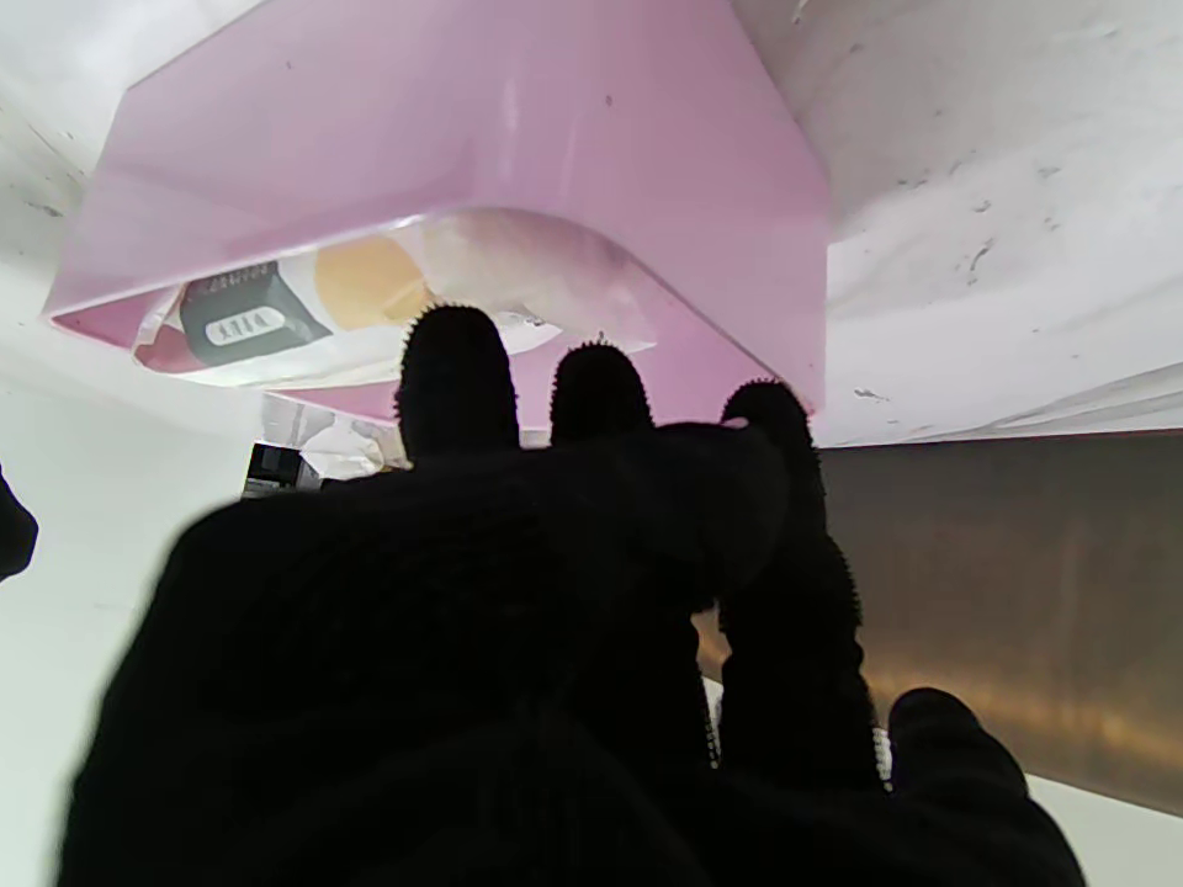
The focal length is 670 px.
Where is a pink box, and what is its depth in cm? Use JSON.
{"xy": [356, 115], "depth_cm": 10.6}
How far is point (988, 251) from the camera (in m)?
0.19
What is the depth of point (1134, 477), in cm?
35.1
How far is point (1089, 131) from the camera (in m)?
0.14
